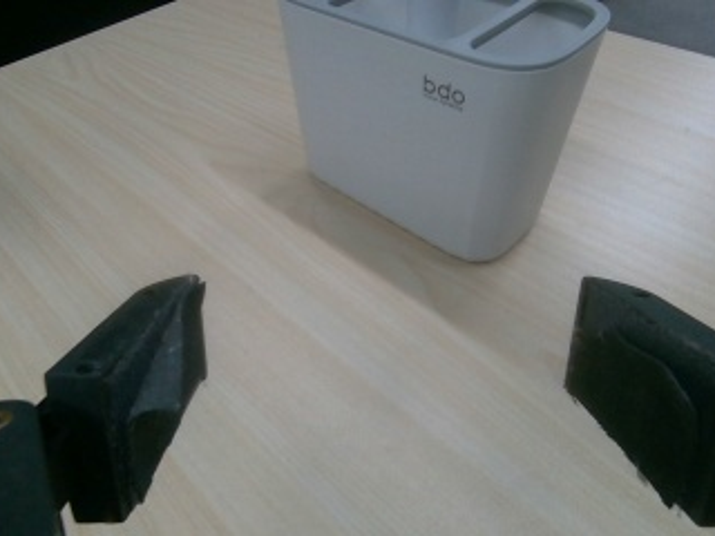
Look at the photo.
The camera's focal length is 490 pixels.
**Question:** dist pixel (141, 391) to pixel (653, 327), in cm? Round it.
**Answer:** about 8 cm

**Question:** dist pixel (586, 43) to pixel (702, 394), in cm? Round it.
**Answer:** about 16 cm

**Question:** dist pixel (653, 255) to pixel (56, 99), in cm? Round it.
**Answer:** about 45 cm

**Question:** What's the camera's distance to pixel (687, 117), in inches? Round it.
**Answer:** about 14 in

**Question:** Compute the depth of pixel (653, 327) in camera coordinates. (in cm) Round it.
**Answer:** about 8 cm

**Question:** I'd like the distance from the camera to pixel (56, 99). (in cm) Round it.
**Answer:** about 40 cm

